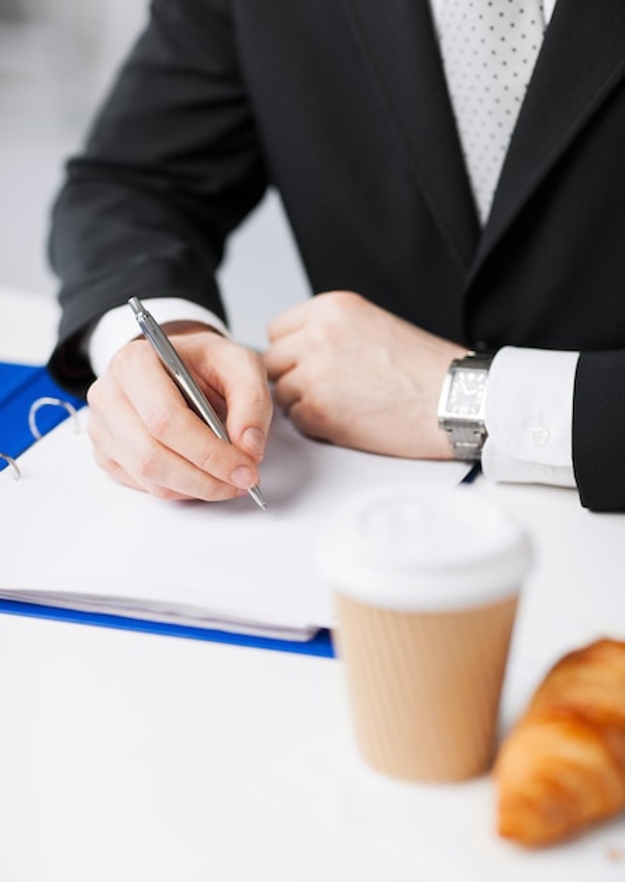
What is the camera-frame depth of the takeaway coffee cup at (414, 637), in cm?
95.0
